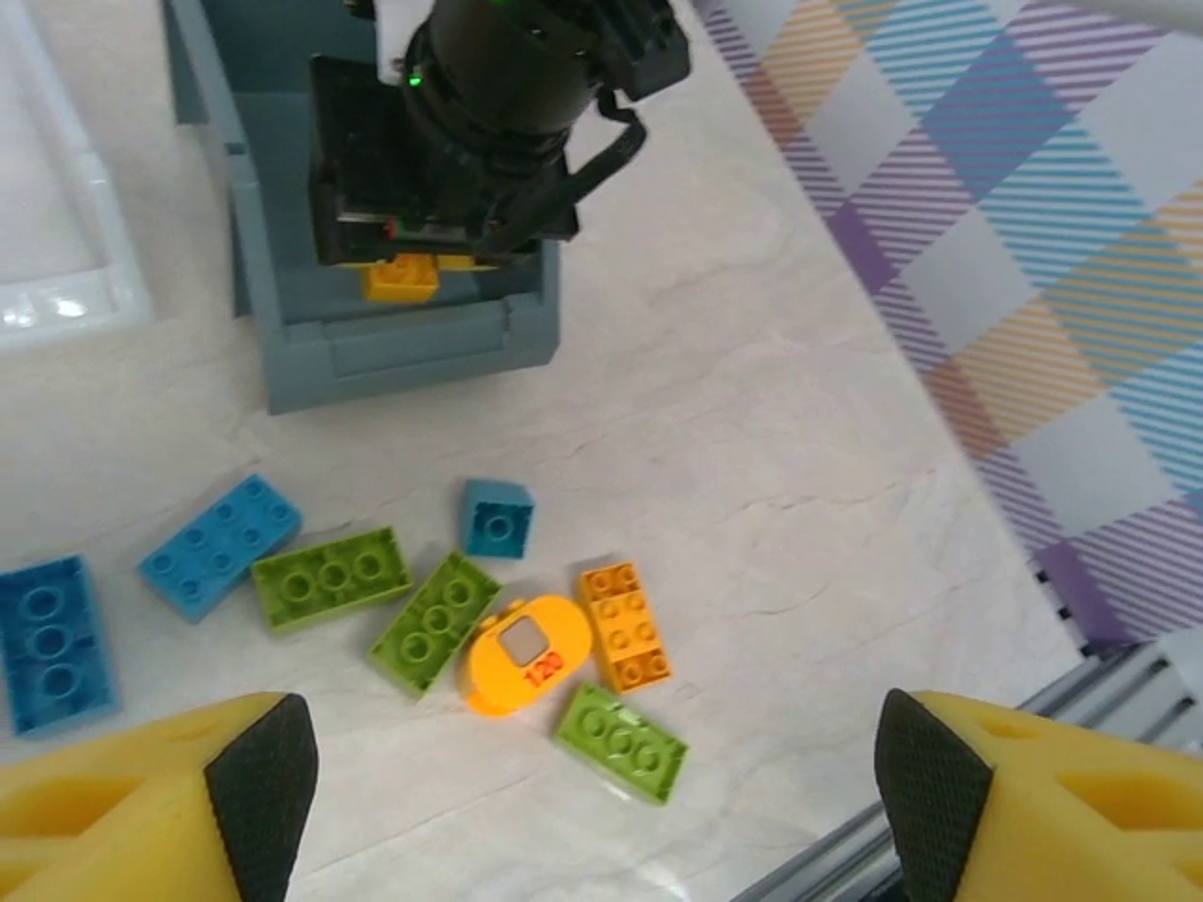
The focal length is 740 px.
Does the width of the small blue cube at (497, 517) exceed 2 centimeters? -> yes
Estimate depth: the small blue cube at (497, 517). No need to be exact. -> approx. 37 centimeters
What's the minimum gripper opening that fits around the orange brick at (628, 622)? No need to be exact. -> approx. 3 centimeters
